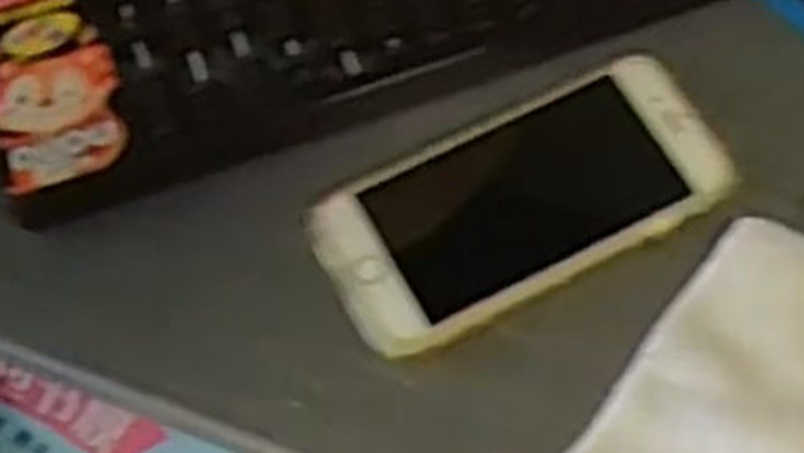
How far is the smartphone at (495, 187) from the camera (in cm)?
45.9
